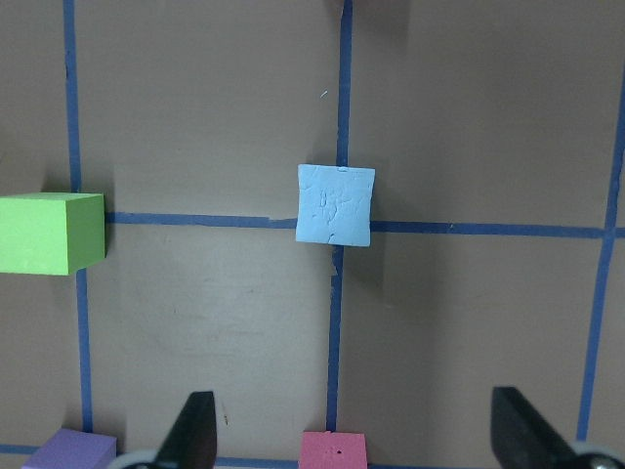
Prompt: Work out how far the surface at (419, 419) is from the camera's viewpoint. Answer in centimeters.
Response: 43.7

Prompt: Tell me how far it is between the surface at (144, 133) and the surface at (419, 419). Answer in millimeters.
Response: 370

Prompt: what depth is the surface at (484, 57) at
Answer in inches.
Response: 15.1

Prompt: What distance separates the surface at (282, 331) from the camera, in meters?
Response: 0.428

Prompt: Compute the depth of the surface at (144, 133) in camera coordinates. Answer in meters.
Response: 0.404

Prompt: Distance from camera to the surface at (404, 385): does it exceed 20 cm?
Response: yep

